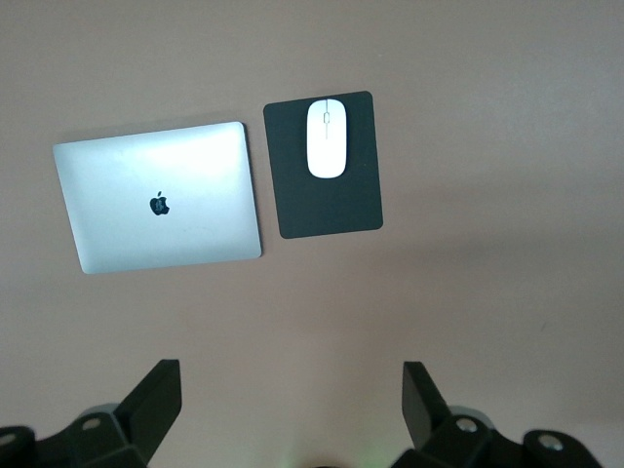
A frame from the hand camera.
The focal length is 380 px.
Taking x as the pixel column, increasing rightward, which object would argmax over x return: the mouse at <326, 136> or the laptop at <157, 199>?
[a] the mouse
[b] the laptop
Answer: [a] the mouse
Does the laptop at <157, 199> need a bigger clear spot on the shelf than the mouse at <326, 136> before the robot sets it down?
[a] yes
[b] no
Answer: [a] yes
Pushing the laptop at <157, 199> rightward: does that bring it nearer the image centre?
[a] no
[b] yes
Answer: [b] yes
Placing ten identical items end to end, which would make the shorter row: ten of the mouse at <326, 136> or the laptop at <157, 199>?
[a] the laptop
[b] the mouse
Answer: [b] the mouse
